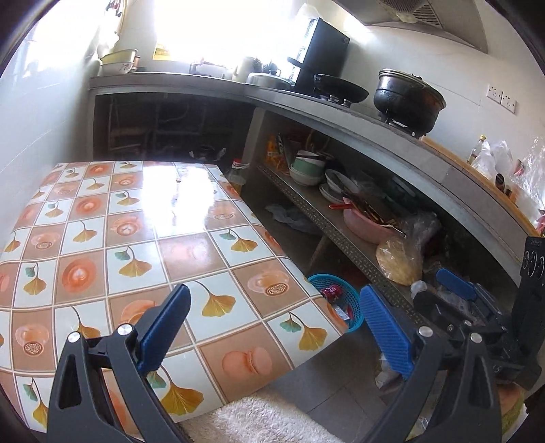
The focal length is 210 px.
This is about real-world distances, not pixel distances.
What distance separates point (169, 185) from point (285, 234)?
87.0cm

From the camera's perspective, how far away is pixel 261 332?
0.826ft

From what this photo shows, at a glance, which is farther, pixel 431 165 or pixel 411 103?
pixel 411 103

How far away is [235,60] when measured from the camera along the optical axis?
1.252 metres

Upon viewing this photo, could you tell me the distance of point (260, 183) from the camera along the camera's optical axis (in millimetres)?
1278

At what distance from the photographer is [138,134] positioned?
117.5cm

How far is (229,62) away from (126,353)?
1862 millimetres

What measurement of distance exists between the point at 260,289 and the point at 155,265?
0.546ft

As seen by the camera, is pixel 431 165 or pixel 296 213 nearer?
pixel 431 165

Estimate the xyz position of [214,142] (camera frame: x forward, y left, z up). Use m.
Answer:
(1.442, 0.447, 0.668)

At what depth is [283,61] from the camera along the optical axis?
4.167ft

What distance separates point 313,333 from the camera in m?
0.272

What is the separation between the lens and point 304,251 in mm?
1191

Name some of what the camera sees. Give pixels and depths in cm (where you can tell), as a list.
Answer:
- tiled table (136, 238): 30.6 cm
- blue mesh trash basket (345, 296)

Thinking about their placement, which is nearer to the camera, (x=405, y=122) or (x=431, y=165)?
(x=431, y=165)

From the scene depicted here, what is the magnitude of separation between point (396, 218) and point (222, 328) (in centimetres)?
86.3

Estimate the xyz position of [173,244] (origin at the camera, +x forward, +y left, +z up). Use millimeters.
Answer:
(328, 169, -23)

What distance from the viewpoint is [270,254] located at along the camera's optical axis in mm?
382
